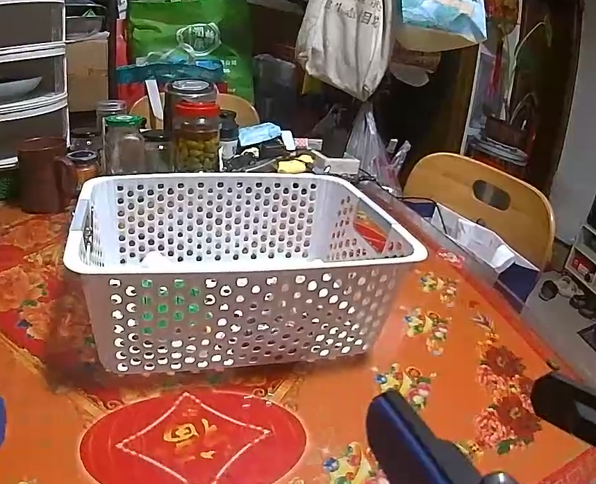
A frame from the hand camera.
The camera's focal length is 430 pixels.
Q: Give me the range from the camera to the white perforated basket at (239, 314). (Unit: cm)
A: In camera coordinates, the white perforated basket at (239, 314) has a depth of 33.0 cm.
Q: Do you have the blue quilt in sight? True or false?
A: false
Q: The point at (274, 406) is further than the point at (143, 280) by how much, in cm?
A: Taking the point at (143, 280) as the reference, the point at (274, 406) is farther away by 6.8 cm.
